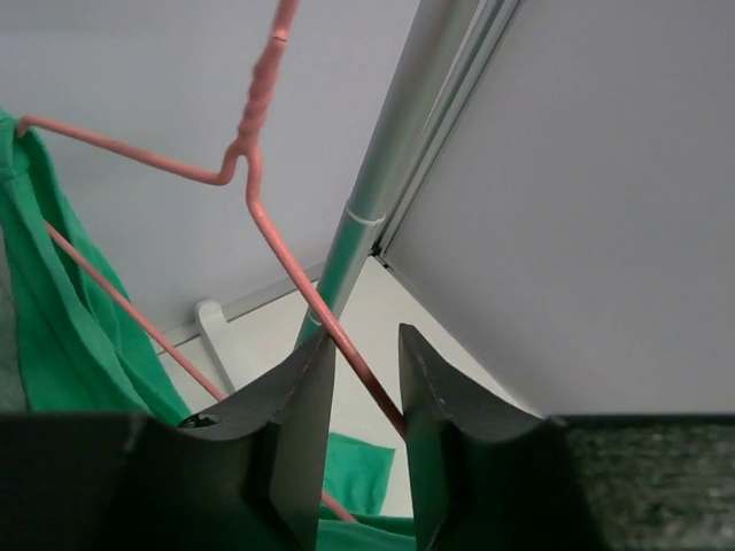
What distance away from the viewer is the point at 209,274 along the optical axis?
1.738 feet

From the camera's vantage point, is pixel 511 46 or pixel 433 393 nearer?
pixel 433 393

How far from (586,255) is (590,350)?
0.448ft

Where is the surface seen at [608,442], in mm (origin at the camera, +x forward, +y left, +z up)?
(32, -17, -12)

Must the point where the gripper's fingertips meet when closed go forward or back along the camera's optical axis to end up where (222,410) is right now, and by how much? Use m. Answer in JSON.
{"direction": "back", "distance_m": 0.069}

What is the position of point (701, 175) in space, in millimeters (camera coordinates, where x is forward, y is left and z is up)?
(463, -344, 112)

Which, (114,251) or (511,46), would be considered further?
(511,46)

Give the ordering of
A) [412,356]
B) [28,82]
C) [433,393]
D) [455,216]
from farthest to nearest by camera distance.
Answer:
[455,216]
[28,82]
[412,356]
[433,393]

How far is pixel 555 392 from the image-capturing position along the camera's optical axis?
67.3cm

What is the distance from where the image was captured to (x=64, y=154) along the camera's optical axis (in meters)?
0.313

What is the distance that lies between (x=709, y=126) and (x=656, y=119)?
0.048 m

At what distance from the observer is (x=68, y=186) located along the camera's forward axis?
0.331m

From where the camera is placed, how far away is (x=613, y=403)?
0.618 m

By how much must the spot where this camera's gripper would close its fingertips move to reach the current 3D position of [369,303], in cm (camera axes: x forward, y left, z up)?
(53.4, 0.0, -1.5)

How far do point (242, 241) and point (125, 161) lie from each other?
191mm

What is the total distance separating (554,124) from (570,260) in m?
0.173

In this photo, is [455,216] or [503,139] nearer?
[503,139]

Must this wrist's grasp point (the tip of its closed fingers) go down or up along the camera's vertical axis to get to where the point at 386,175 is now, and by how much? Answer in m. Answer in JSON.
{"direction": "up", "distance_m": 0.067}

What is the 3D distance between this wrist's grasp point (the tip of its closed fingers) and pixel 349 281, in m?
0.124

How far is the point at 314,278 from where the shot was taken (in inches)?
26.98

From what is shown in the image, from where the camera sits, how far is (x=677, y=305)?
1.712 feet

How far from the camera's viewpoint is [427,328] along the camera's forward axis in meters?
0.690

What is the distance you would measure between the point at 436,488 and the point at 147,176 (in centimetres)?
37.8

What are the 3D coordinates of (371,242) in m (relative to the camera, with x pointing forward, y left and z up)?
(0.248, -0.001, 0.022)

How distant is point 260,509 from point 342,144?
509 mm

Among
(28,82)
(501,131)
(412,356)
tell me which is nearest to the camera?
(412,356)

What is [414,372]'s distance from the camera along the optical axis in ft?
0.362
